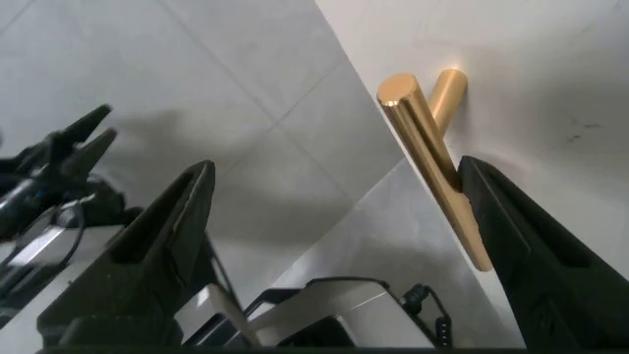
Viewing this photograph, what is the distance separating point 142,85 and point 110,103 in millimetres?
61

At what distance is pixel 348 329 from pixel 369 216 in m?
0.337

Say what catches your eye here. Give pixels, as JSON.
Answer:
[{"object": "bar", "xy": [431, 156]}]

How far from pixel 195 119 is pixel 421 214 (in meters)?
0.586

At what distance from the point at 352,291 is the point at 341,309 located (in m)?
0.043

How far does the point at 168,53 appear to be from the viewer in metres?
0.526

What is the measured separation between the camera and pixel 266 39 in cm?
58.2

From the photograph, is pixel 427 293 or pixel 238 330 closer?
pixel 238 330

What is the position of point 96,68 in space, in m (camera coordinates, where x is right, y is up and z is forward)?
(-0.339, 0.170, 0.498)

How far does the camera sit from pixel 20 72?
0.464 metres

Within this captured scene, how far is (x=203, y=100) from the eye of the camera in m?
0.596

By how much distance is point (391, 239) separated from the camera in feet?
2.740

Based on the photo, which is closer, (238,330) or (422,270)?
(238,330)

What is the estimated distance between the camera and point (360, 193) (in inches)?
37.02

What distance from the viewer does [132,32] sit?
48.9 cm

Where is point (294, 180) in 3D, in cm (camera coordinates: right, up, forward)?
(-4.7, -1.0, 80.8)

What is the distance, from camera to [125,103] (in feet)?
1.786
